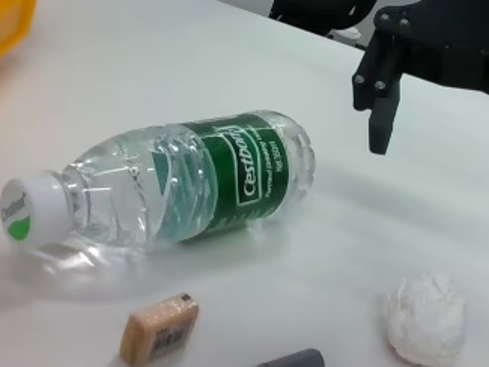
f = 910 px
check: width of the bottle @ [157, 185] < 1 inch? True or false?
false
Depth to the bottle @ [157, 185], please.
17.2 inches
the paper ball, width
1.4 inches
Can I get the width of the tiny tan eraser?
1.4 inches
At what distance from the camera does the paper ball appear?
17.3 inches
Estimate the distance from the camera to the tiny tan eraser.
15.0 inches
